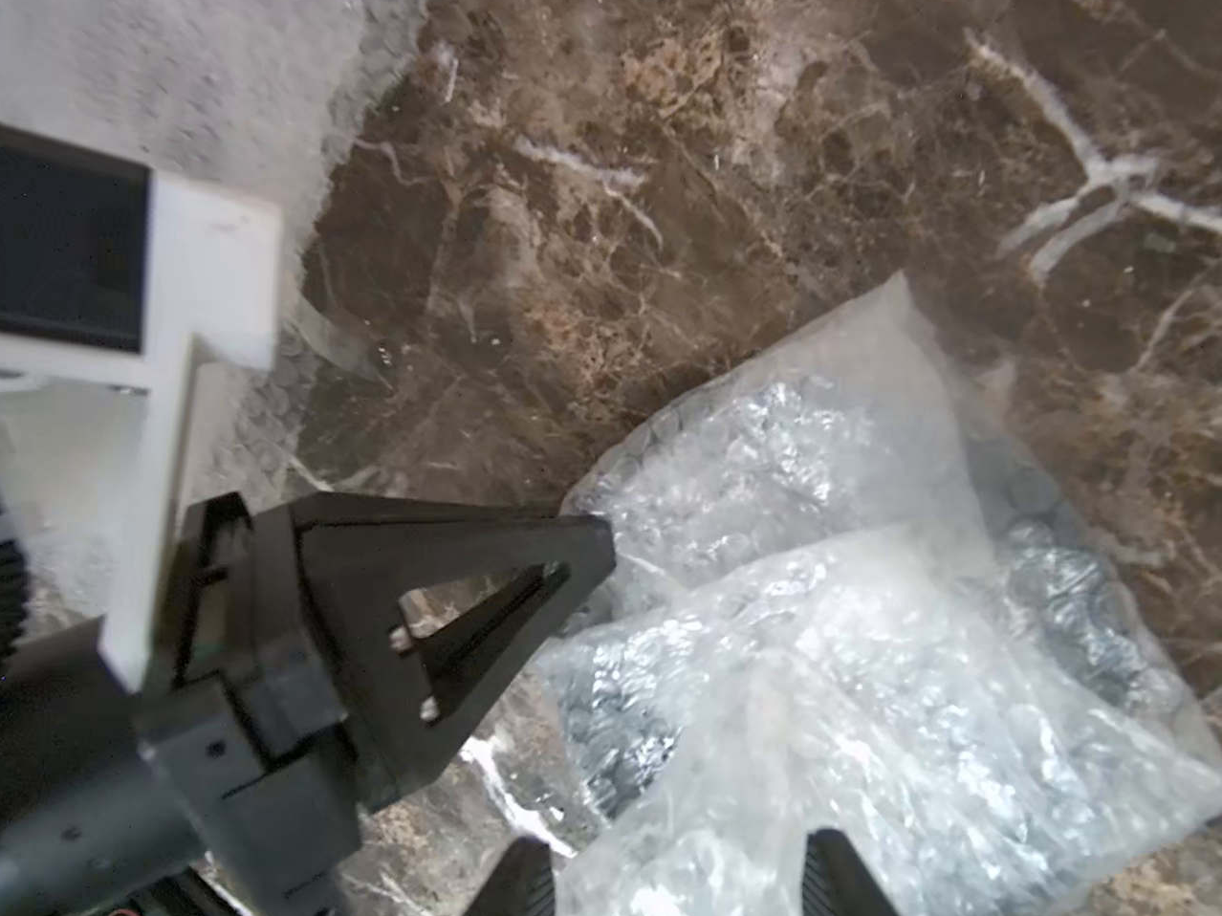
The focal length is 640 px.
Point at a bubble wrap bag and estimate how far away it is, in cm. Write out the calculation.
Pixel: (861, 647)
Edges: (598, 804), (1084, 531)
Span in the image = √((1084 - 598)² + (804 - 531)²) = 557 px
Real span ≈ 15.2 cm
Distance = focal length × real span / span in the image = 640 × 15.2 / 557 = 17.5 cm
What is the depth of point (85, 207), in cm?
10.6
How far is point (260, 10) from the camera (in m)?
0.229
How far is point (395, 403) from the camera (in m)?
0.238
